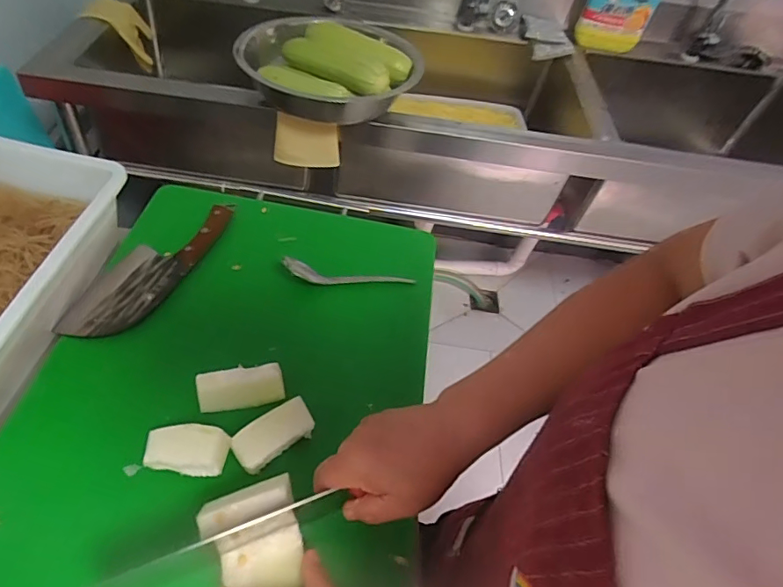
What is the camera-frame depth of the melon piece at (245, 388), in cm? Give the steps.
Edges: (196, 395), (284, 382)
Actual span across the view ≈ 9.2 cm
Span in pixels = sqrt((284 - 196)^2 + (395 - 382)^2) = 89 px
Focal length ≈ 500 px
Distance from the camera = focal length * actual span / span in pixels = 500 * 9.2 / 89 = 51.7 cm
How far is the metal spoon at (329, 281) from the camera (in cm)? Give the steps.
Edges: (281, 261), (414, 285)
Actual span across the view ≈ 17.1 cm
Span in pixels = sqrt((414 - 281)^2 + (285 - 261)^2) = 135 px
Distance from the camera = focal length * actual span / span in pixels = 500 * 17.1 / 135 = 63.3 cm
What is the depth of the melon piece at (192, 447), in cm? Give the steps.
Edges: (146, 441), (227, 456)
Actual span across the view ≈ 7.7 cm
Span in pixels = sqrt((227 - 146)^2 + (456 - 441)^2) = 82 px
Distance from the camera = focal length * actual span / span in pixels = 500 * 7.7 / 82 = 47.0 cm
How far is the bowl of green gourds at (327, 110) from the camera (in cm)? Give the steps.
Edges: (232, 50), (422, 77)
Actual span across the view ≈ 35.9 cm
Span in pixels = sqrt((422 - 232)^2 + (77 - 50)^2) = 192 px
Distance from the camera = focal length * actual span / span in pixels = 500 * 35.9 / 192 = 93.5 cm
